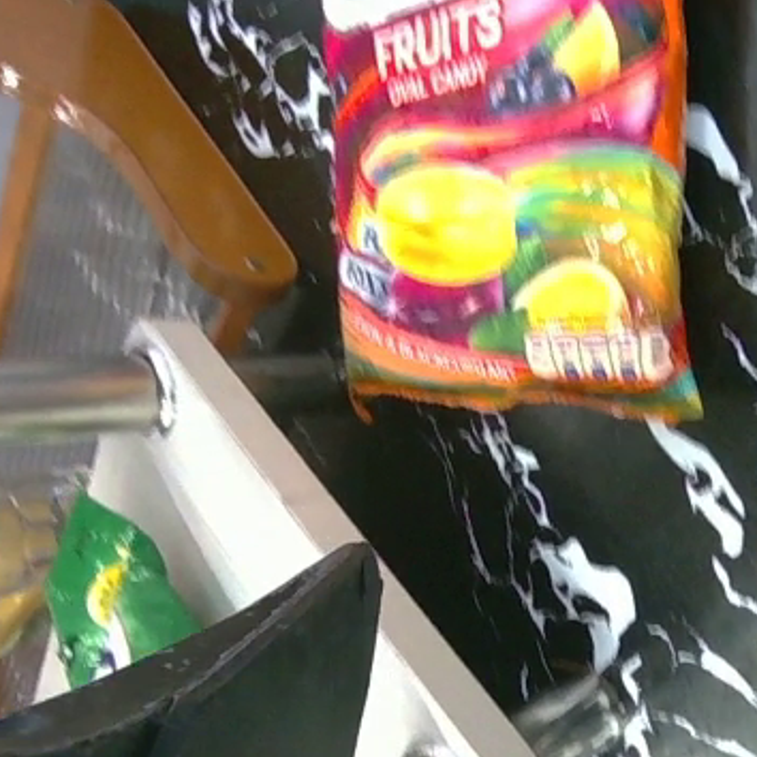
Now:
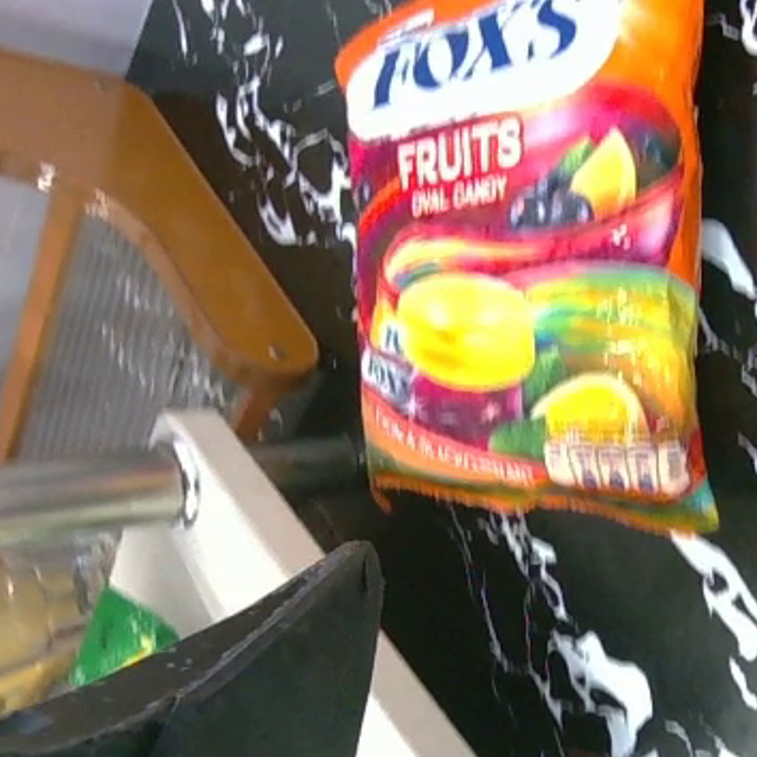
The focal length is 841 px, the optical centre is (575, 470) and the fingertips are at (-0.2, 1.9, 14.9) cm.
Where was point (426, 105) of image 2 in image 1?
out of view
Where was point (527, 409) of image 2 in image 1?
[508, 300]
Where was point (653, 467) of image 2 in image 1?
[635, 353]
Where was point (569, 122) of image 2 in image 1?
out of view
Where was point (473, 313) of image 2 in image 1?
[453, 203]
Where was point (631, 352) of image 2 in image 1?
[614, 236]
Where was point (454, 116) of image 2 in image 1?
out of view
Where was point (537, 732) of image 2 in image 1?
[519, 643]
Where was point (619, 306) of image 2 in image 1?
[600, 188]
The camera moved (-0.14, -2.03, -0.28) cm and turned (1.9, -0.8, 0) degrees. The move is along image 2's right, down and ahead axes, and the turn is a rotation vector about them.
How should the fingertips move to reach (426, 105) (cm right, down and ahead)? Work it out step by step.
Match in image 1: out of view, so can't triangulate
Depth ≈ 22.4 cm
Right of the camera = (x - centre x) × depth / focal length = (426 - 575) × 22.4 / 841 = -4.0 cm
Down from the camera = (y - centre y) × depth / focal length = (105 - 470) × 22.4 / 841 = -9.7 cm
Offset = (right, down, depth) - fingertips = (-4.0, -9.7, 22.4) - (-0.2, 1.9, 14.9) = (-3.8, -11.6, 7.5) cm
Between the fingers? no
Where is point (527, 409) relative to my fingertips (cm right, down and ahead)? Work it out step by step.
Match in image 1: (508, 300)
Lens distortion: small
Without the rotation = (508, 300) rotated by (-1.9, 0.8, 0) degrees = (520, 329)
Shift in y = 329 - 409 = -80 px
Pixels from centre = 329 - 470 = -141 px
Depth = (focal length × move down - pixels from centre × move ahead) / shift = (841 × (-2.03) - (-141) × (-0.28)) / (-80) = (-1707.23 - 39.48) / (-80) = -1746.71 / (-80) = 21.8 cm
Right of the camera = (x - centre x) × depth / focal length = (527 - 575) × 21.8 / 841 = -1.2 cm
Down from the camera = (y - centre y) × depth / focal length = (409 - 470) × 21.8 / 841 = -1.6 cm
Offset = (right, down, depth) - fingertips = (-1.2, -1.6, 21.8) - (-0.2, 1.9, 14.9) = (-1.0, -3.5, 6.9) cm
Between the fingers? no
